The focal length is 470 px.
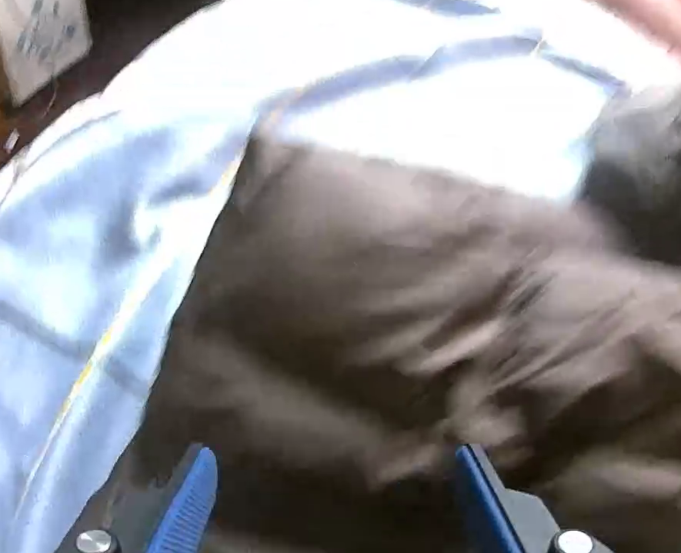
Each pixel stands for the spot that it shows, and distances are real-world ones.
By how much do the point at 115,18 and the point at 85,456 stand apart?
1.333 meters

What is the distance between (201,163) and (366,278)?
135mm

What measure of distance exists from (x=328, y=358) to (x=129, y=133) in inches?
7.82

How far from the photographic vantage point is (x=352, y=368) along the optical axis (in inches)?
5.91

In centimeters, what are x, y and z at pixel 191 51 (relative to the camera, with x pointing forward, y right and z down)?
(31.9, -11.1, -17.4)

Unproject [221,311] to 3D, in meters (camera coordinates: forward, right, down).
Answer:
(0.167, -0.043, 0.012)

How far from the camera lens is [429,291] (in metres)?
0.156

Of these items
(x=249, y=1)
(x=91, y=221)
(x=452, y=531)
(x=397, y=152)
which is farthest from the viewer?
(x=249, y=1)

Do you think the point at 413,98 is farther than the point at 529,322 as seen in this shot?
Yes

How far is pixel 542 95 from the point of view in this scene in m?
0.359

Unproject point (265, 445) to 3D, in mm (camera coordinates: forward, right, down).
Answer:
(145, -25, 55)

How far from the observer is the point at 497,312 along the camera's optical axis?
156 mm

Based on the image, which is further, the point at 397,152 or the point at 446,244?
the point at 397,152

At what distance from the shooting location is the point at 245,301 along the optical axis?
164mm

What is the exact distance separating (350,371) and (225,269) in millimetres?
61

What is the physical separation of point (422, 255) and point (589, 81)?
1.257 ft

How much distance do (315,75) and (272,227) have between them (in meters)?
0.184

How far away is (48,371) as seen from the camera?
0.176m

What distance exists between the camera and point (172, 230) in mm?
218

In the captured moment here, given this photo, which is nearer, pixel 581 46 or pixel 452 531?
pixel 452 531

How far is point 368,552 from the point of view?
0.453 feet

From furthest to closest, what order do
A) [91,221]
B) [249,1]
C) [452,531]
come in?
[249,1] → [91,221] → [452,531]

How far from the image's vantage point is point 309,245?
0.164 m
